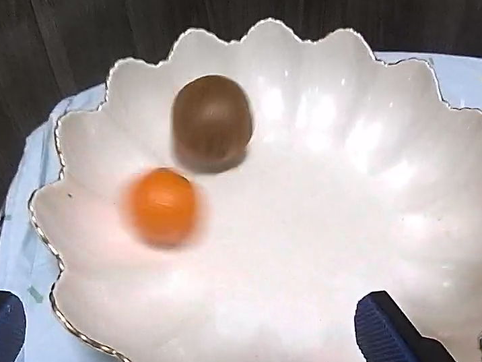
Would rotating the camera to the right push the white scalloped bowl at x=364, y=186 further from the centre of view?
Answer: no
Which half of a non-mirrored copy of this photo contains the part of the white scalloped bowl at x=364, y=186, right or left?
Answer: right
